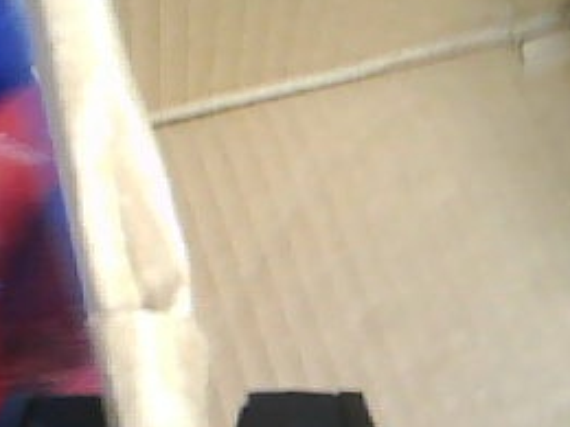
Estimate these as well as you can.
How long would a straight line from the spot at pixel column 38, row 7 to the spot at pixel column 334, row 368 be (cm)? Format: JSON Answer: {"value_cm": 21.3}
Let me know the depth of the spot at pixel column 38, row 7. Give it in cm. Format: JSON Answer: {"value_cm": 10.9}
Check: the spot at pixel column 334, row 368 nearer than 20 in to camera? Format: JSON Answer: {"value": true}
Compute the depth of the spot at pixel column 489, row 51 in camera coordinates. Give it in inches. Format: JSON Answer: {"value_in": 14.1}
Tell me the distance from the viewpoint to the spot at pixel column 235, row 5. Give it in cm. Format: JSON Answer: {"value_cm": 29.3}
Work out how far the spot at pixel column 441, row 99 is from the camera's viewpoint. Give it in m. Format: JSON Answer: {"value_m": 0.348}
